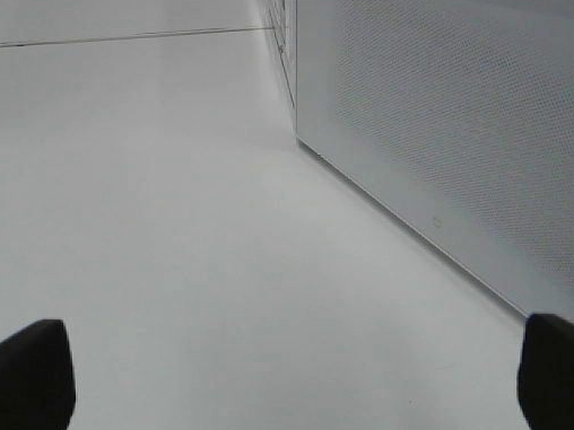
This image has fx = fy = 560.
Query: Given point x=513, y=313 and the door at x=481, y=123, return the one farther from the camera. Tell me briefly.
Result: Between point x=513, y=313 and the door at x=481, y=123, the object deeper in the scene is point x=513, y=313.
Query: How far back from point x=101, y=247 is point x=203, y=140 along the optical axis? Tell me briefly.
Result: Taking point x=101, y=247 as the reference, point x=203, y=140 is farther away by 8.3 cm.
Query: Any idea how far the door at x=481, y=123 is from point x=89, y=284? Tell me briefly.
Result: A straight line from the door at x=481, y=123 to point x=89, y=284 would be 30.8 cm long.
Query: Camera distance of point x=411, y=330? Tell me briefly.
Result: The z-distance from the camera to point x=411, y=330 is 39.4 cm.
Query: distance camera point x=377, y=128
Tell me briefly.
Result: The z-distance from the camera to point x=377, y=128 is 42.1 cm.
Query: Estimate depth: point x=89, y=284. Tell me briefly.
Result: The camera is separated from point x=89, y=284 by 43.7 cm.
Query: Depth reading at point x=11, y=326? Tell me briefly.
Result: The z-distance from the camera to point x=11, y=326 is 41.6 cm.
